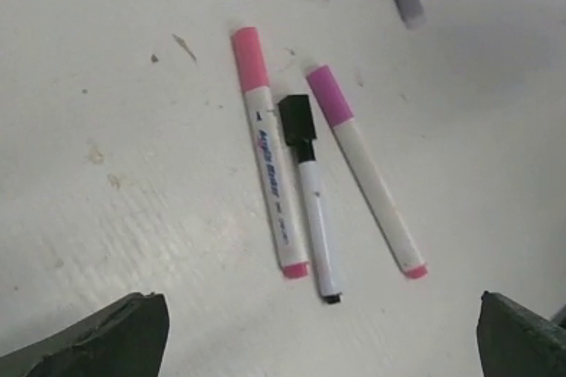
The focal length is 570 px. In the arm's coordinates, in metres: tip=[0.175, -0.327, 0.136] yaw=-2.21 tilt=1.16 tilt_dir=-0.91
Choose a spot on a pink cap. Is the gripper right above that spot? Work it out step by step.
Pink cap: pixel (322, 81)
Going straight down, the gripper lands at: (182, 324)
Gap right in the picture ≈ 0.061 m
Gap up in the picture ≈ 0.125 m
Picture right, in the arm's axes = (cos(yaw), sin(yaw)) = (cos(-2.21), sin(-2.21)) = (-0.597, -0.803)
Picture up, in the arm's axes = (-sin(yaw), cos(yaw)) = (0.803, -0.597)
Move = gap right · picture right + gap up · picture up = 0.061 · (-0.597, -0.803) + 0.125 · (0.803, -0.597) = (0.064, -0.124) m
Goal = tip + move = (0.175, -0.327) + (0.064, -0.124) = (0.239, -0.451) m
Length of the move = √(0.064² + (-0.124)²) = 0.140 m
Lined up (within 0.02 m)? 0.140 ≥ 0.02, so no
